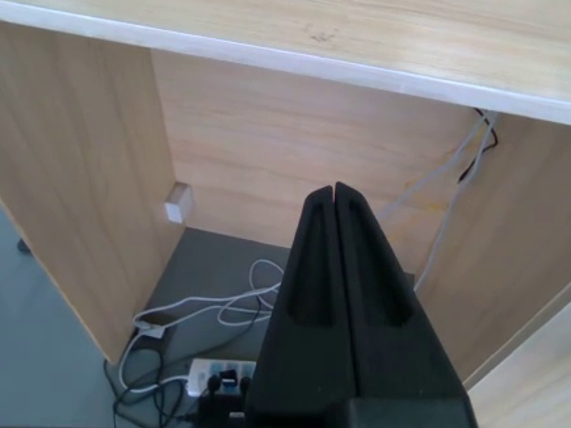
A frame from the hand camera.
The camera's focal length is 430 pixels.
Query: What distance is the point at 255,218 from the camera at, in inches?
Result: 50.6
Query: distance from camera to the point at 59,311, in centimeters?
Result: 120.5
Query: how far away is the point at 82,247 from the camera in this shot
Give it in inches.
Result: 33.4
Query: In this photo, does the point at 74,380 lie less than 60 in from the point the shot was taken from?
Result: yes
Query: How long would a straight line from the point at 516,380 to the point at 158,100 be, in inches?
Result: 36.0
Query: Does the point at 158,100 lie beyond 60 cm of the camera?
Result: yes
